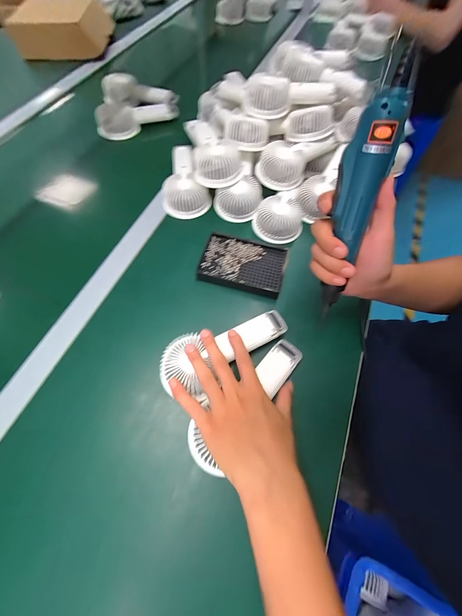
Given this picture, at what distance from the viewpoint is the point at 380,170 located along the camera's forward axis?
227 mm

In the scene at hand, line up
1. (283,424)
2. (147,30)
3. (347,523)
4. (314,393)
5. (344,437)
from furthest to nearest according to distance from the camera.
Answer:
1. (147,30)
2. (347,523)
3. (314,393)
4. (344,437)
5. (283,424)

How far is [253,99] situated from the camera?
1.491ft

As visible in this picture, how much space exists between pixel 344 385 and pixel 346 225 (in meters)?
0.219

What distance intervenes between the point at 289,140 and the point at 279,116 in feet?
0.152

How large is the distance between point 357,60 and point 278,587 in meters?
1.116

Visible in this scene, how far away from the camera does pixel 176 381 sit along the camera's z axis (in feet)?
0.929

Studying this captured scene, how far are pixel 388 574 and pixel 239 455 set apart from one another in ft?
1.253

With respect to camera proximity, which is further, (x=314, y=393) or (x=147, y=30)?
(x=147, y=30)

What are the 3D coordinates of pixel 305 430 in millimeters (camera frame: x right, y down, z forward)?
(100, 164, 326)

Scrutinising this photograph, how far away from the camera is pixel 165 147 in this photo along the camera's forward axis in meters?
0.599

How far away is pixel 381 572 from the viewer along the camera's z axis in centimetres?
37.3

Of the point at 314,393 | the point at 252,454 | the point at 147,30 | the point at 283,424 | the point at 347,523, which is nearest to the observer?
the point at 252,454

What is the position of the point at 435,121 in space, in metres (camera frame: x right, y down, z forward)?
(0.922, -0.842, 1.098)

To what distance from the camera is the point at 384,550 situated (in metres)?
0.386

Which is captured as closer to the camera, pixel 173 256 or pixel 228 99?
pixel 173 256

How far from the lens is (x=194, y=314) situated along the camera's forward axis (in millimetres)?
545

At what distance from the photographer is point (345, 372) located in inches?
13.80

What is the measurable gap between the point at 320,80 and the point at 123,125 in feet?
1.385

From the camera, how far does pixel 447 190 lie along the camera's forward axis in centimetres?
144.5

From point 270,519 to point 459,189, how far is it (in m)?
2.021

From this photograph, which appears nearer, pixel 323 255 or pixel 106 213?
pixel 323 255

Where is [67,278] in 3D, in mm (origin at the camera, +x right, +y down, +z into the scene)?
(-578, -104, 860)
